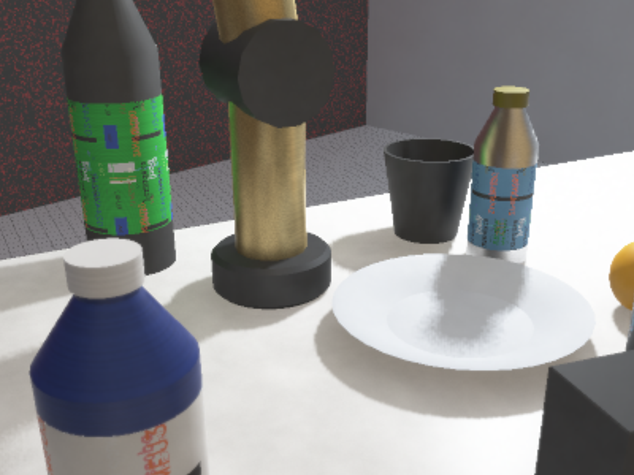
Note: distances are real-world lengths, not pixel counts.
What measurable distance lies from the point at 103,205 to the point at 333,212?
0.263m

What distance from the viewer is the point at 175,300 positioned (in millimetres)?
619

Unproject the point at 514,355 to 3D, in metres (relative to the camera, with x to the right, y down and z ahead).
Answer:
(0.135, 0.081, 0.515)

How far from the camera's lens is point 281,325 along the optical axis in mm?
577

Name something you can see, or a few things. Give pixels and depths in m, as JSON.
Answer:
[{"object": "bottle", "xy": [124, 436], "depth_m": 0.295}, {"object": "cup", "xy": [428, 187], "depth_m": 0.699}, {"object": "box", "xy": [633, 467], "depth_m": 0.304}]

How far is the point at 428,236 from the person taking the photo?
0.725m

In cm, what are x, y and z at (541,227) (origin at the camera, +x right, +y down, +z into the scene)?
(22.8, -1.0, 77.0)

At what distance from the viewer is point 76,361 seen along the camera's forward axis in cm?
29.3

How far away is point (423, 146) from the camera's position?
768 mm

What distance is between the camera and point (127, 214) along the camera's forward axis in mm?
640

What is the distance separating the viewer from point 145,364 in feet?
0.971

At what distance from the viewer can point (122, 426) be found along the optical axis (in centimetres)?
29.3
